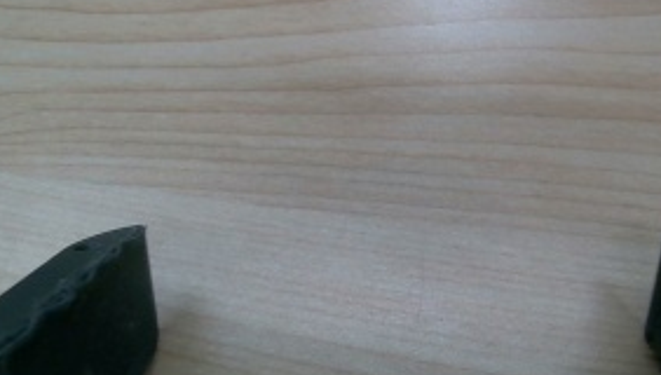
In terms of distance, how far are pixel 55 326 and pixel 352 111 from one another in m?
0.079

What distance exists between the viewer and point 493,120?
0.120 metres

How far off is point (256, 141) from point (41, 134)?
5.1cm

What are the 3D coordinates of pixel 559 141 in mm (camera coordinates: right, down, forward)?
(53, -11, 116)

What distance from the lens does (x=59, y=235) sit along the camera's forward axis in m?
0.111

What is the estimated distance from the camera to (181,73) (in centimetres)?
13.1

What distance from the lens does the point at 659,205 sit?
107mm

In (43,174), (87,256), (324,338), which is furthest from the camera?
(43,174)

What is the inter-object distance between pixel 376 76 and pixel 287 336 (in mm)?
67

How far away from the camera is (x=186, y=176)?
116 mm

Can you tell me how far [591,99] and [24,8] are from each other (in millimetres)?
150

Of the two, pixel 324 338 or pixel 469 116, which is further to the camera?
pixel 469 116

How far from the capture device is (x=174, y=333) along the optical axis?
0.100m

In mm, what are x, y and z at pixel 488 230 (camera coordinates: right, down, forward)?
(34, 9, 107)

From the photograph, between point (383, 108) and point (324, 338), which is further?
point (383, 108)

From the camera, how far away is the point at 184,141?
120mm

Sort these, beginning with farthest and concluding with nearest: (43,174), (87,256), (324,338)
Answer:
(43,174), (324,338), (87,256)

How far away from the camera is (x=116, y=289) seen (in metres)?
0.076

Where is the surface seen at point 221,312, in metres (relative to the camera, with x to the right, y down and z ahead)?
(-0.021, 0.025, 0.101)

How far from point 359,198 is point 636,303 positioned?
0.198 ft

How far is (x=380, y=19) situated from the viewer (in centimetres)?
13.7

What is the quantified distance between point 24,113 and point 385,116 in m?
0.086
